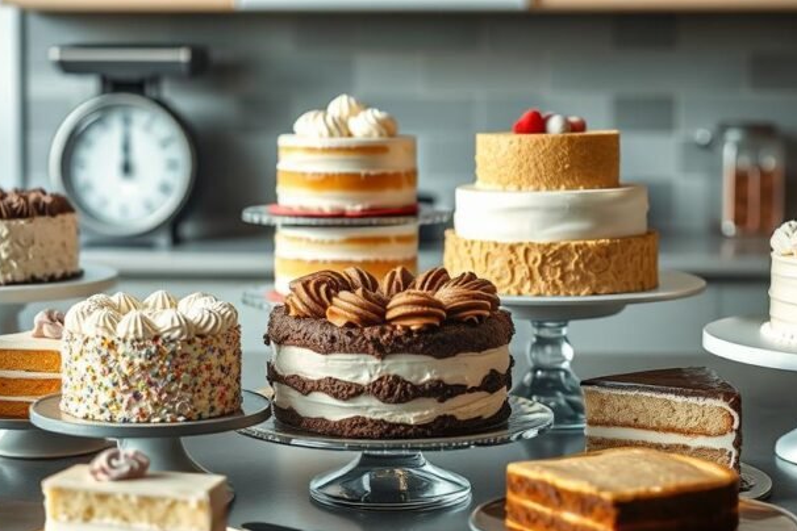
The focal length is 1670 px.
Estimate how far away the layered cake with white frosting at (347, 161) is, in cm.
249.6
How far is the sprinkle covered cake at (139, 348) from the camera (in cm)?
163.2
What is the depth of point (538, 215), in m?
2.268
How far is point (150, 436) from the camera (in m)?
1.622
